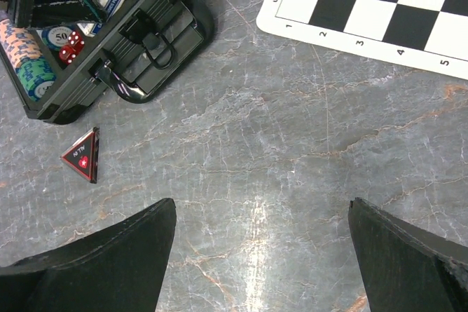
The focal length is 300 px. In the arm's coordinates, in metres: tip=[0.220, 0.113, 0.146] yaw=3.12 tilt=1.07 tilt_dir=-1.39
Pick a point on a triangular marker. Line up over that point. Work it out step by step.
Triangular marker: at (79, 157)
Spot straight below the gripper: (313, 207)
Gap right in the image ≈ -0.284 m
Gap up in the image ≈ 0.063 m
Image right, in the arm's axes = (cos(yaw), sin(yaw)) = (cos(3.12), sin(3.12)) = (-1.000, 0.022)
Image up, in the arm's axes = (-sin(yaw), cos(yaw)) = (-0.022, -1.000)
Move = gap right × image right + gap up × image up = -0.284 × (-1.000, 0.022) + 0.063 × (-0.022, -1.000) = (0.283, -0.069) m
Goal = tip + move = (0.220, 0.113) + (0.283, -0.069) = (0.503, 0.044) m
Length of the move = √(0.283² + (-0.069)²) = 0.291 m
Lined up already (within 0.02 m)? 0.291 ≥ 0.02, so no
